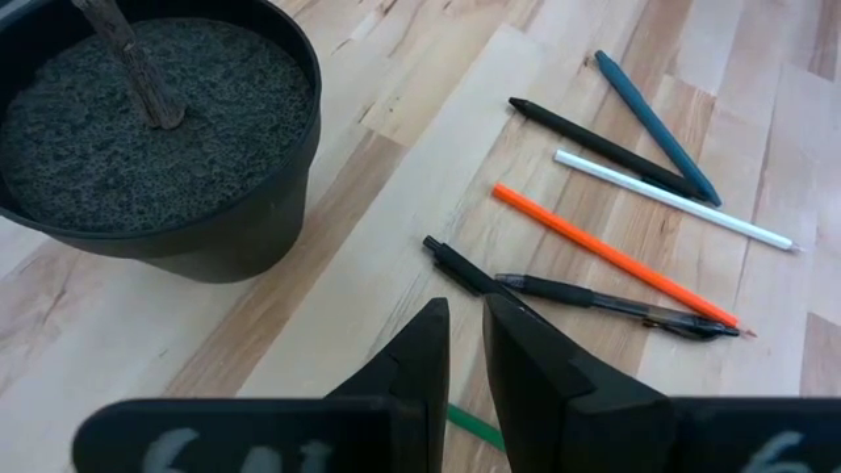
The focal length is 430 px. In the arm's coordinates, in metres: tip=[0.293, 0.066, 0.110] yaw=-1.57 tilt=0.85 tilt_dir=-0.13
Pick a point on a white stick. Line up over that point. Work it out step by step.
White stick: pixel (570, 159)
Where the gripper would land: (411, 389)
Error right in the picture ≈ 0.103 m
Error up in the picture ≈ 0.146 m
Picture right, in the arm's axes = (cos(yaw), sin(yaw)) = (cos(-1.57), sin(-1.57)) = (0.001, -1.000)
Picture up, in the arm's axes = (-sin(yaw), cos(yaw)) = (1.000, 0.001)
Move = error right · picture right + error up · picture up = 0.103 · (0.001, -1.000) + 0.146 · (1.000, 0.001) = (0.146, -0.103) m
New position = tip + move = (0.293, 0.066) + (0.146, -0.103) = (0.439, -0.037) m
Length of the move = √(0.146² + (-0.103)²) = 0.179 m
Lined up before moving (within 0.02 m)? 0.179 ≥ 0.02, so no
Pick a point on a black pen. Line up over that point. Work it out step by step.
Black pen: pixel (678, 322)
Where the gripper would land: (411, 389)
Error right in the picture ≈ 0.150 m
Error up in the picture ≈ 0.037 m
Picture right, in the arm's axes = (cos(yaw), sin(yaw)) = (cos(-1.57), sin(-1.57)) = (0.001, -1.000)
Picture up, in the arm's axes = (-sin(yaw), cos(yaw)) = (1.000, 0.001)
Move = error right · picture right + error up · picture up = 0.150 · (0.001, -1.000) + 0.037 · (1.000, 0.001) = (0.037, -0.150) m
New position = tip + move = (0.293, 0.066) + (0.037, -0.150) = (0.330, -0.084) m
Length of the move = √(0.037² + (-0.150)²) = 0.154 m
Lined up before moving (within 0.02 m)? 0.154 ≥ 0.02, so no
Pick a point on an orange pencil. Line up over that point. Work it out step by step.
Orange pencil: pixel (623, 262)
Where the gripper would land: (411, 389)
Error right in the picture ≈ 0.126 m
Error up in the picture ≈ 0.074 m
Picture right, in the arm's axes = (cos(yaw), sin(yaw)) = (cos(-1.57), sin(-1.57)) = (0.001, -1.000)
Picture up, in the arm's axes = (-sin(yaw), cos(yaw)) = (1.000, 0.001)
Move = error right · picture right + error up · picture up = 0.126 · (0.001, -1.000) + 0.074 · (1.000, 0.001) = (0.074, -0.126) m
New position = tip + move = (0.293, 0.066) + (0.074, -0.126) = (0.367, -0.060) m
Length of the move = √(0.074² + (-0.126)²) = 0.146 m
Lined up before moving (within 0.02 m)? 0.146 ≥ 0.02, so no
